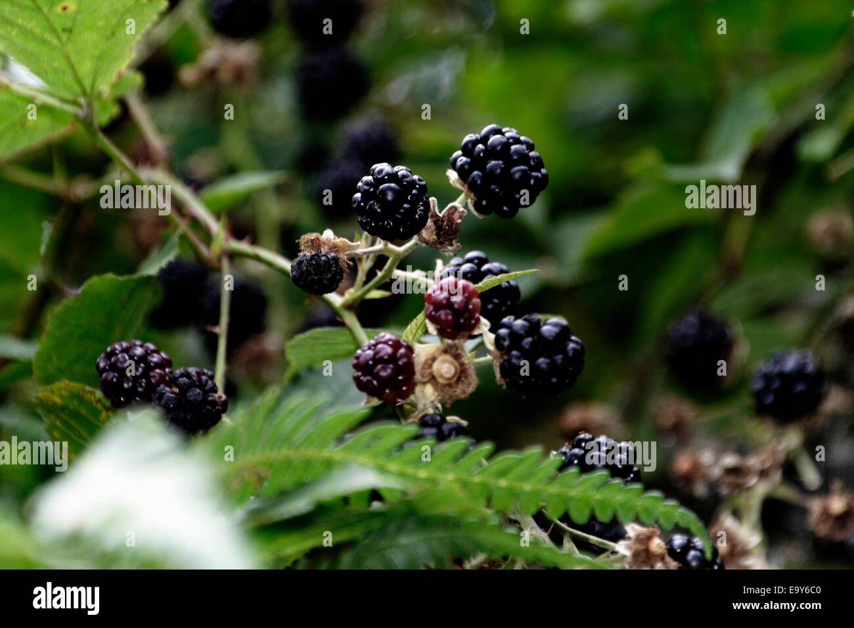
Input: Give an estimate of the overall length of the cluster of blackberries seen at <159, 384>. Give it in m. Digits only.
Output: 0.028
Input: The blackberry seen at <500, 170> — how wide is it in reality? Give it in m. Digits only.
Output: 0.020
Input: Estimate depth: the cluster of blackberries seen at <159, 384>. Give it in m. Digits only.
Output: 0.257
Input: How far is the blackberry seen at <500, 170> from where the picture was taken? Give it in m. Digits only.
Output: 0.256
